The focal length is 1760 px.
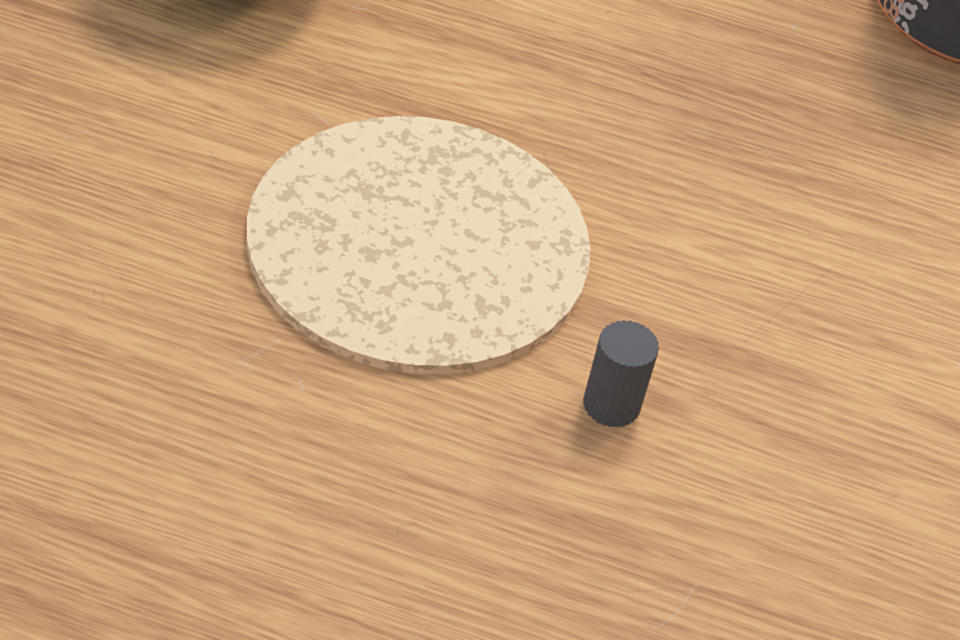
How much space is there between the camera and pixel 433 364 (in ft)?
1.641

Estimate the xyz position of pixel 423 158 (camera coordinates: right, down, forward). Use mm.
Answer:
(-18, -51, 556)

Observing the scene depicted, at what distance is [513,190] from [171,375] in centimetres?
12.7

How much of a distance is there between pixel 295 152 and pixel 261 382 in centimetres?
9.0

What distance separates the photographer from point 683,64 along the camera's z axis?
609 millimetres

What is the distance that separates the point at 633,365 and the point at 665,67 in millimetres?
164

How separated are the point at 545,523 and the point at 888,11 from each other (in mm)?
264

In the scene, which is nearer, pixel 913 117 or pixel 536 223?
pixel 536 223

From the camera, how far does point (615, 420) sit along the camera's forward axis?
1.628 feet

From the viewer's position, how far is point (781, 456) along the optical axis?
49.9 centimetres

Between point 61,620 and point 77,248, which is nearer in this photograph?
point 61,620

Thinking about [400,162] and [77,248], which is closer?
[77,248]

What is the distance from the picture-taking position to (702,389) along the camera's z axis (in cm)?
51.2

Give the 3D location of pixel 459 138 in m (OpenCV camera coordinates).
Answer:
(-0.007, -0.058, 0.564)

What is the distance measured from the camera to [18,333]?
0.494 metres

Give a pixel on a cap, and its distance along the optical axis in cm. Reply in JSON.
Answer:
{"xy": [620, 373], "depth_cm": 48.1}

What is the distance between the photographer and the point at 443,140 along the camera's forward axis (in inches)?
22.15

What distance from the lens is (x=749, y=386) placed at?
515mm
